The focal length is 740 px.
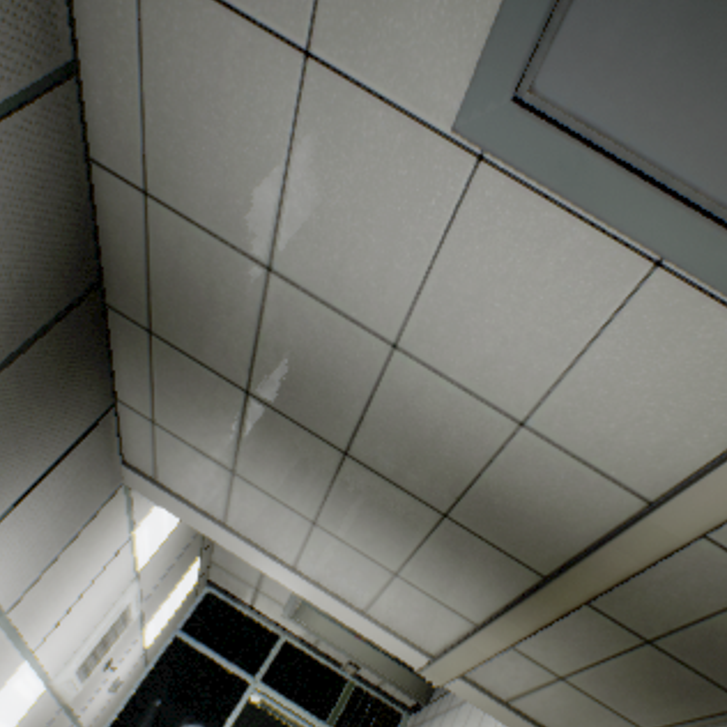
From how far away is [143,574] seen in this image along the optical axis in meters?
6.52

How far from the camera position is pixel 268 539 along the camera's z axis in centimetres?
424

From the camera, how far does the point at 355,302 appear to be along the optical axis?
236 centimetres

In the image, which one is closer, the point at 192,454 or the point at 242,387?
the point at 242,387

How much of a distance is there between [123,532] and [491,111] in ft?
14.7

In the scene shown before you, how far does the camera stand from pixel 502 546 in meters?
2.96

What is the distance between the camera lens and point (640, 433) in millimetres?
2105

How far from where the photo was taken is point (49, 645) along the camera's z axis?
5.20 metres

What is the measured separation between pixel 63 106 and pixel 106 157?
9.8 inches

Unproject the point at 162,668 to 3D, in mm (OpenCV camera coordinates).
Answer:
(-2541, 3920, 9568)

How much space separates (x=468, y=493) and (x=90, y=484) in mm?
2356

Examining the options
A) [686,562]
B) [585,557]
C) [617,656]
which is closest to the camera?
[686,562]

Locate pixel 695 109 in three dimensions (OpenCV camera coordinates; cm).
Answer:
(65, -49, 140)

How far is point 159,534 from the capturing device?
625 cm

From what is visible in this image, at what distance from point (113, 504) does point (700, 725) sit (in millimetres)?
3538

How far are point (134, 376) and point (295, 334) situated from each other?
1.26 metres

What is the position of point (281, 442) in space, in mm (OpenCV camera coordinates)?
(-351, 359, 3309)

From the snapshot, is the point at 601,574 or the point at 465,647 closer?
the point at 601,574

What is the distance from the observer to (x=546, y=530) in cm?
272

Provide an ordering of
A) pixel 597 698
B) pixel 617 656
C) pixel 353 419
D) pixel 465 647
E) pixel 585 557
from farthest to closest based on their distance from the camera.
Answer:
pixel 465 647, pixel 597 698, pixel 617 656, pixel 353 419, pixel 585 557

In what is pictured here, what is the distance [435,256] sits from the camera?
2.05 metres

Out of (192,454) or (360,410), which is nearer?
(360,410)

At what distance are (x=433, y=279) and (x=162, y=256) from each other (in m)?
1.13
